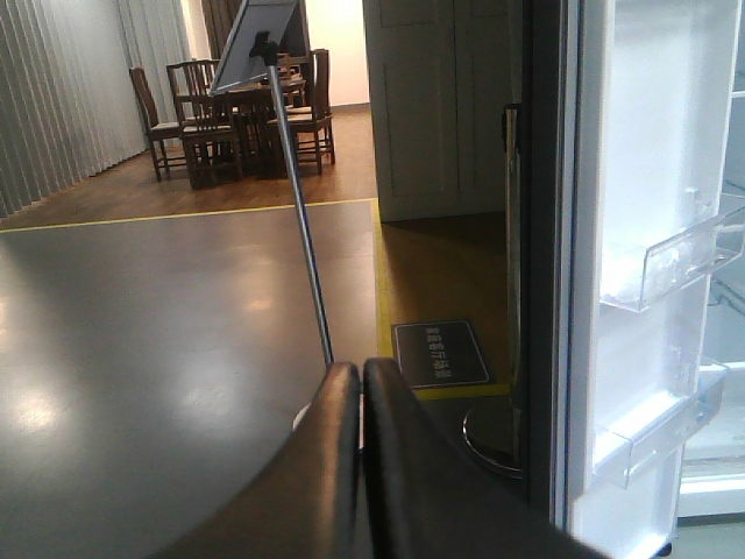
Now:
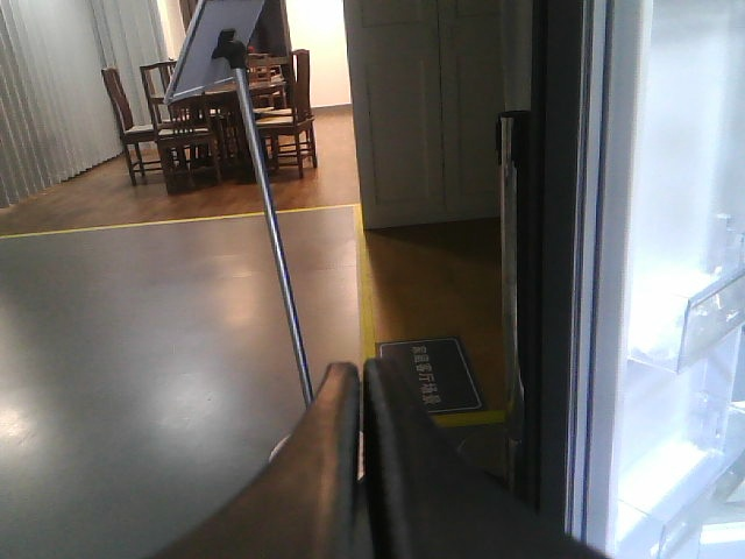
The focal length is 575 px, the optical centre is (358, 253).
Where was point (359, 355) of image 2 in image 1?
[375, 336]
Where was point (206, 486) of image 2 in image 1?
[235, 447]
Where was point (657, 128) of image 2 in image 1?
[626, 113]
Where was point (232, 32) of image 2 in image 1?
[267, 33]
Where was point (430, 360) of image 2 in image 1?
[442, 340]
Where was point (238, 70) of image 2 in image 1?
[271, 67]
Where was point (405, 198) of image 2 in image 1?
[420, 192]
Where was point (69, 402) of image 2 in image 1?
[107, 375]
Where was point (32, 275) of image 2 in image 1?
[65, 263]
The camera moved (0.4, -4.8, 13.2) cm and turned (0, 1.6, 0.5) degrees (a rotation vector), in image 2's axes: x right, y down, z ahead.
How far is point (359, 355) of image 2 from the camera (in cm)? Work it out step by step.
In image 1: (375, 336)
Lens distortion: small
Corrected for the turn = (375, 336) rotated by (0, -1.6, -0.5) degrees = (360, 336)
Parallax in y = 336 − 355 = -19 px
Pixels from centre = 336 − 253 = 83 px
Depth = (focal length × move down − pixels from centre × move ahead) ÷ parallax = (575 × (-4.8) − 83 × 13.2) ÷ (-19) = (-2760 − 1095.6) ÷ (-19) = -3855.6 ÷ (-19) = 202.9 cm
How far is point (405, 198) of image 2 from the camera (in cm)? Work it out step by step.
In image 1: (420, 192)
Lens distortion: small
Corrected for the turn = (420, 192) rotated by (0, -1.6, -0.5) degrees = (403, 192)
Parallax in y = 192 − 198 = -6 px, too small to triangulate
Depth ≈ 332.1 cm
